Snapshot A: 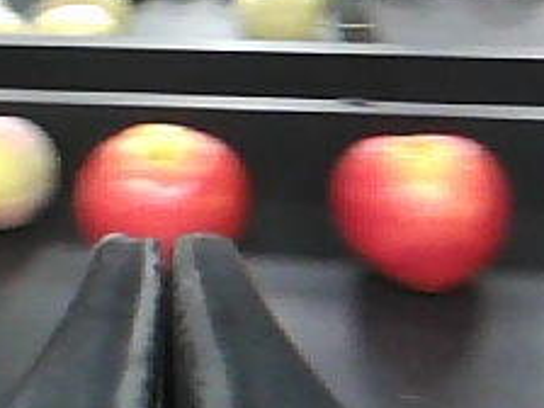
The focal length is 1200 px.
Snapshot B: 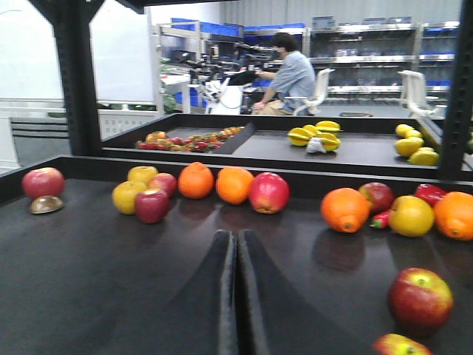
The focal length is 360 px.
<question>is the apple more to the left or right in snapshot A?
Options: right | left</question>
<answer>right</answer>
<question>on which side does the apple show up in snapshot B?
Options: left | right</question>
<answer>right</answer>
